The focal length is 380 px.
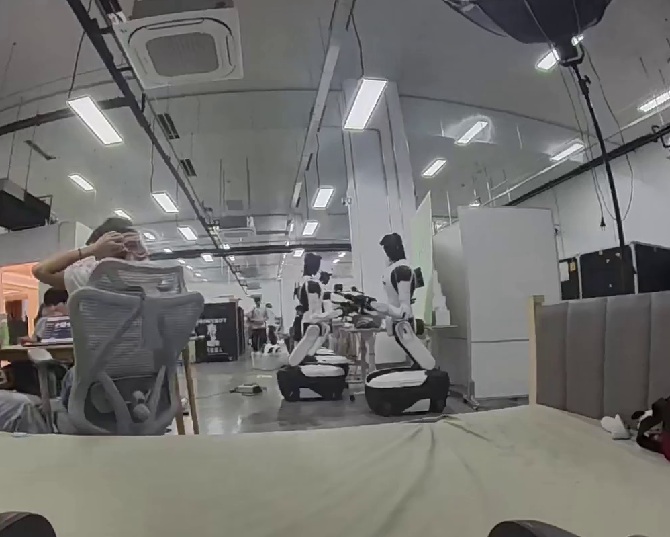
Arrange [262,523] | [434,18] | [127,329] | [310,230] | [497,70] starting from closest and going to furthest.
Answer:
[262,523] → [127,329] → [434,18] → [497,70] → [310,230]

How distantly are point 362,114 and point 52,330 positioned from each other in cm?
425.1

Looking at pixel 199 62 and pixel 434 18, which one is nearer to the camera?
pixel 199 62

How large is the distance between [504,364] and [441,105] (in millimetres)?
5891

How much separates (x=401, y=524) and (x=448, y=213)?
7817 mm

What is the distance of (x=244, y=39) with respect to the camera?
5042mm

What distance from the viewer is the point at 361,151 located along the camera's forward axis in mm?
6646

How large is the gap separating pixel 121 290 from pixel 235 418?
2.36m

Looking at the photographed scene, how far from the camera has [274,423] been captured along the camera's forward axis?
291.9cm

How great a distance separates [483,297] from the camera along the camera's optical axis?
3.27 metres

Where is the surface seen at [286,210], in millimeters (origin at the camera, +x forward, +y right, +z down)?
(8710, -1068, -1352)

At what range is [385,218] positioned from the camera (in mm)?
6477

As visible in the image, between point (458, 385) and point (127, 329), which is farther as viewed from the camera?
point (458, 385)

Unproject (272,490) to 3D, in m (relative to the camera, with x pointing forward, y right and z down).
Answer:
(0.615, -0.106, 0.406)

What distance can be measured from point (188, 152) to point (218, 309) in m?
3.42

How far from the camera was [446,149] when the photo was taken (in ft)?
24.65

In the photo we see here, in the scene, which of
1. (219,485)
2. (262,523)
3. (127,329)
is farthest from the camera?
(127,329)

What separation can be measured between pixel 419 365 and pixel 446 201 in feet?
17.46

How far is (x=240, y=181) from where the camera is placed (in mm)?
8377

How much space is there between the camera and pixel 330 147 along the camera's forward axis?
724.5 centimetres

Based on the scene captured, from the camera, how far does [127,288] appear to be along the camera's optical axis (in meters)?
1.13

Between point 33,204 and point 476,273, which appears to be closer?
point 476,273

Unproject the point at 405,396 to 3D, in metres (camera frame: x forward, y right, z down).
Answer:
(2.944, 0.587, 1.009)
